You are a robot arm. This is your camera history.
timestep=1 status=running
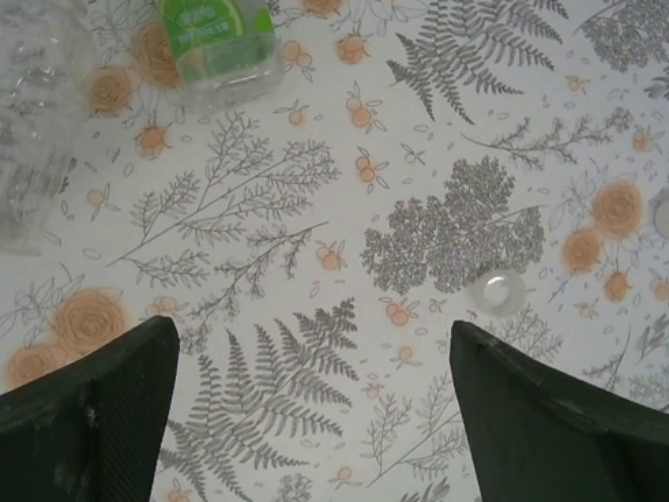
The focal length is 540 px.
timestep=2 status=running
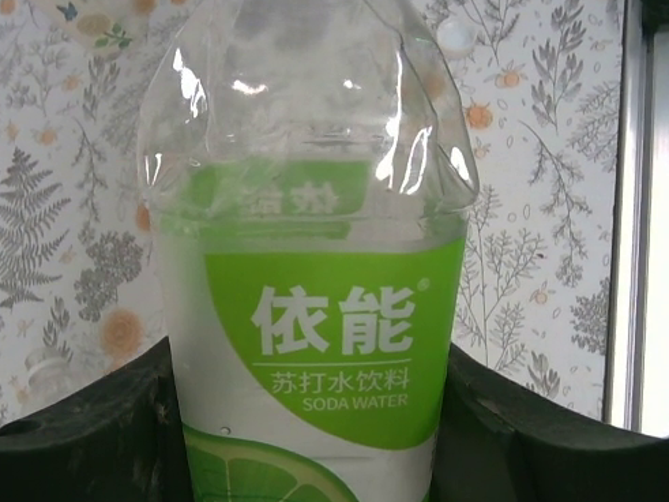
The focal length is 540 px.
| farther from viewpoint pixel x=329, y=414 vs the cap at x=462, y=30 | the cap at x=462, y=30 |
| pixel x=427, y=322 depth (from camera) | 8.8 centimetres |
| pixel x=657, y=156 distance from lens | 39.4 centimetres |
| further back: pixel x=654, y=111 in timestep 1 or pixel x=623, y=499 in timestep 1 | pixel x=654, y=111 in timestep 1 |
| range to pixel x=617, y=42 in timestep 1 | 39.0 centimetres |
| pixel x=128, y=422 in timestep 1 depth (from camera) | 10.5 centimetres |
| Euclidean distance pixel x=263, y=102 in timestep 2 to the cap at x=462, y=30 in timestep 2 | 40.7 centimetres |
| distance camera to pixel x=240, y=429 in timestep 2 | 9.2 centimetres |
